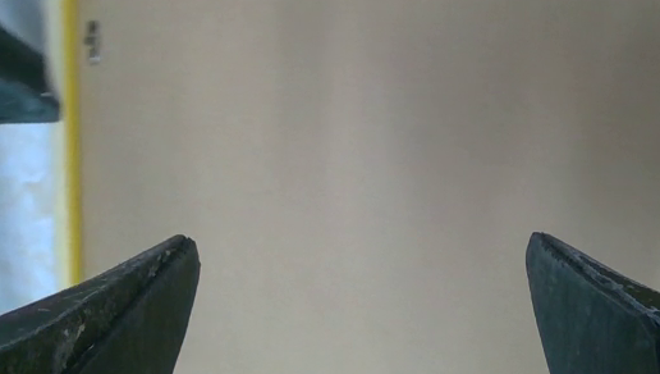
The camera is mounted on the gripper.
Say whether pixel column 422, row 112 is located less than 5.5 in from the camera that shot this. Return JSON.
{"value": false}

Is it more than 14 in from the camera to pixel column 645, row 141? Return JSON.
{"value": false}

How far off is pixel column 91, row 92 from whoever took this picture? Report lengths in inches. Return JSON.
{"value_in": 13.1}

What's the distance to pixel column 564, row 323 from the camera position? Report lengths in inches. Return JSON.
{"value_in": 4.7}

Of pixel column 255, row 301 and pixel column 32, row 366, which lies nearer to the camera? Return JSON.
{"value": "pixel column 32, row 366"}

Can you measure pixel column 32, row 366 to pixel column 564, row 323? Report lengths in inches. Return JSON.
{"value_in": 4.0}

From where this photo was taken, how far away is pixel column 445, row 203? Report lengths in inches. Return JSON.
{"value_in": 8.8}

